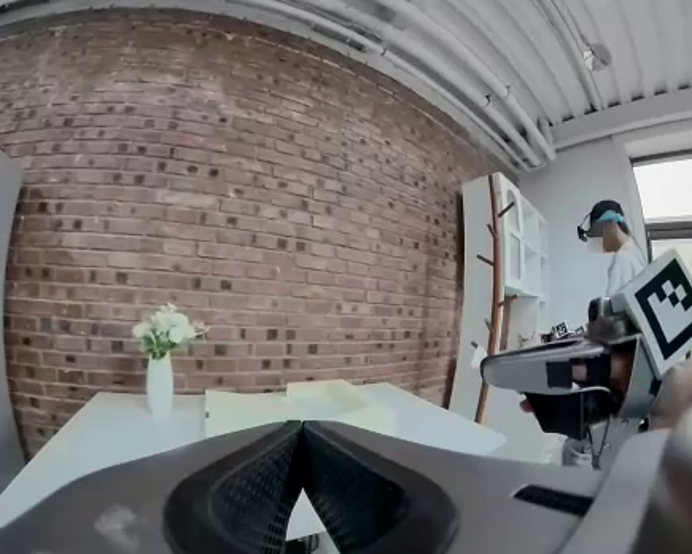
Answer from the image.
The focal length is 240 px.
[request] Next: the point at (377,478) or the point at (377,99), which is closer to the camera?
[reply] the point at (377,478)
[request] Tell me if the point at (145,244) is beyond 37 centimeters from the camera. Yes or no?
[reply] yes
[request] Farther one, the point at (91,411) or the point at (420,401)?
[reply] the point at (420,401)
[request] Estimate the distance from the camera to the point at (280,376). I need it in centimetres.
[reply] around 85.3 centimeters
